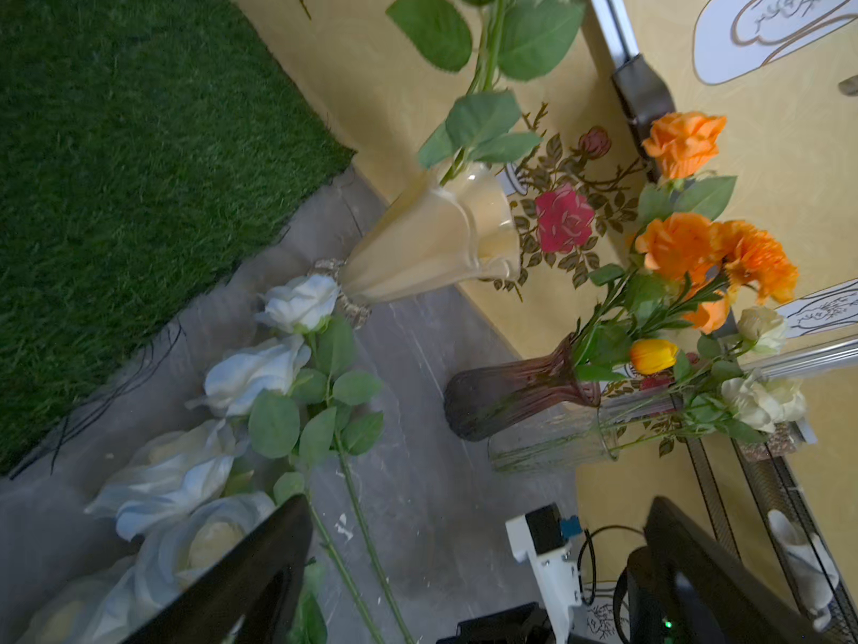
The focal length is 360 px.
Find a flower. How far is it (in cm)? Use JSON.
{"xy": [680, 144], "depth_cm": 32.9}
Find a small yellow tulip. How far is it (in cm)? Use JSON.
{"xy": [655, 354], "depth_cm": 36.5}
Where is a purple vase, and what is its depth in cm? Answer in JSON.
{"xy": [494, 396], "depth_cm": 51.9}
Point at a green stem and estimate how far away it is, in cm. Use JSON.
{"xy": [361, 521], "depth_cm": 37.3}
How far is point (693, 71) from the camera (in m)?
0.47
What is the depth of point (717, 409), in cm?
53.7
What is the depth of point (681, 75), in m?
0.48
